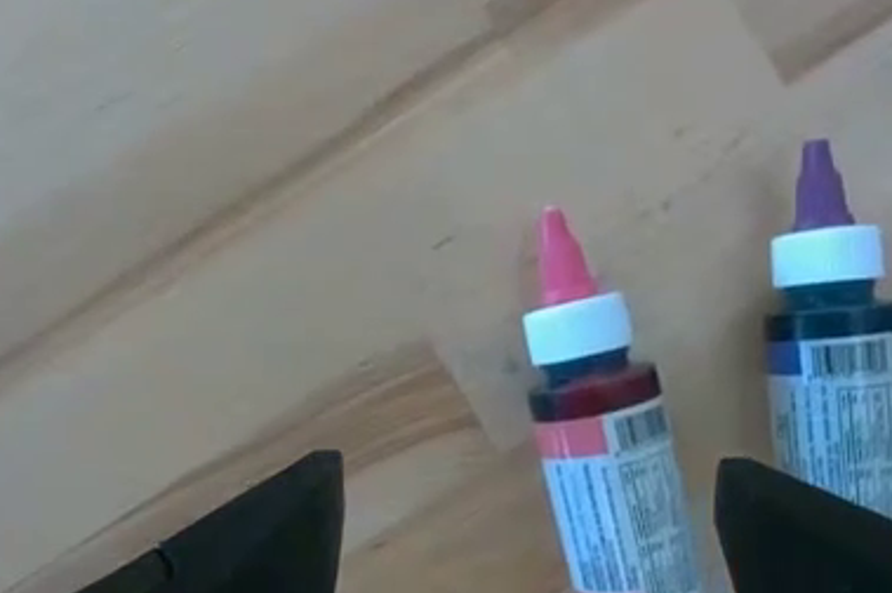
Figure out the three-component gripper-frame offset to the red-capped bottle at pixel 620,518.
1. 2.8 centimetres to the right, 4.7 centimetres up, 6.6 centimetres forward
2. 2.8 centimetres to the right, 4.7 centimetres down, 6.6 centimetres forward
3. 2.8 centimetres to the left, 4.7 centimetres up, 6.6 centimetres forward
4. 2.8 centimetres to the left, 4.7 centimetres down, 6.6 centimetres forward

2

How far into the scene is the purple-capped bottle at pixel 839,377, counting from the camera?
1. 19.1 centimetres
2. 10.6 centimetres

1

Left or right of the claw is the purple-capped bottle at pixel 839,377?
1. left
2. right

2

